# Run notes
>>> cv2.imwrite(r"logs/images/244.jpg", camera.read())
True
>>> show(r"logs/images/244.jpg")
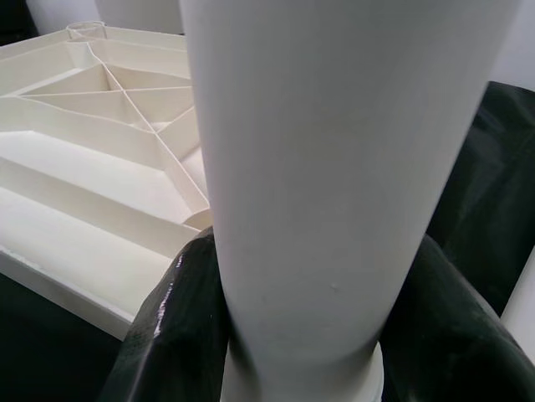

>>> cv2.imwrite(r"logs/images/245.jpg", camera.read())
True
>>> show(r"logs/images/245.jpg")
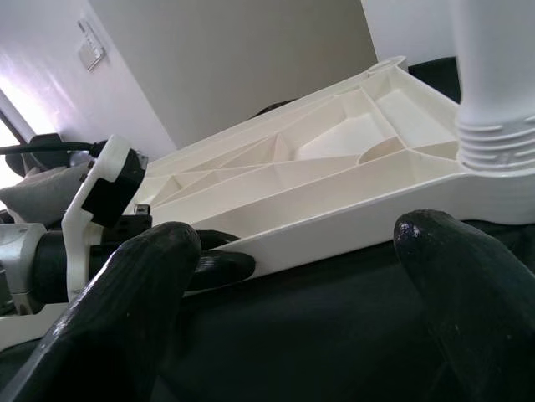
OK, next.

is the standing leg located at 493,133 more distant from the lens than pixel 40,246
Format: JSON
{"result": false}
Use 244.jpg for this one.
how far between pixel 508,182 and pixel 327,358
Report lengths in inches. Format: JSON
{"result_in": 9}
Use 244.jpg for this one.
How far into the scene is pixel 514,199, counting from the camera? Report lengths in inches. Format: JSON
{"result_in": 8}
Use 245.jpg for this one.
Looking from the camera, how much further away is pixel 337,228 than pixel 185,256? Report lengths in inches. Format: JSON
{"result_in": 4}
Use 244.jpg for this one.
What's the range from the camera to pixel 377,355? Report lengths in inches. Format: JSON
{"result_in": 3}
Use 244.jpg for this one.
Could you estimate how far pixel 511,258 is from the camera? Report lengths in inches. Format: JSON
{"result_in": 7}
